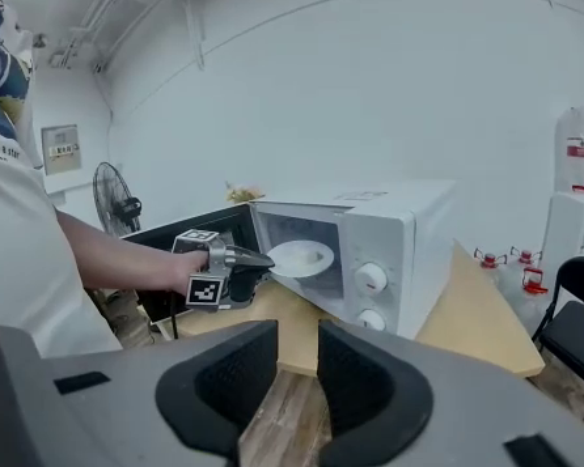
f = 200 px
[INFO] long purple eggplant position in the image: no long purple eggplant in this image
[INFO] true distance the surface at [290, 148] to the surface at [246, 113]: 37.5 centimeters
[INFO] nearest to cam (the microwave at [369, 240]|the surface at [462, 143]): the microwave at [369, 240]
